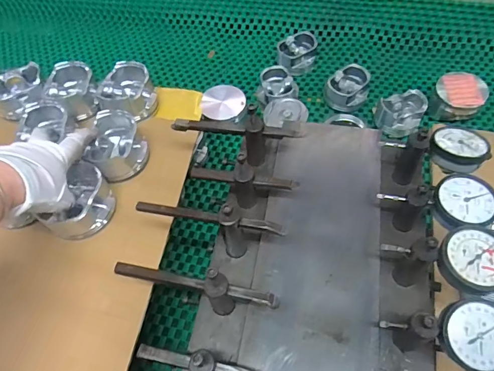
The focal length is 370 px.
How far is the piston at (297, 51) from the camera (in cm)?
73.9
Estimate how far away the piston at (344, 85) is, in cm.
67.3
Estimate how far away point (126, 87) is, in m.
0.514
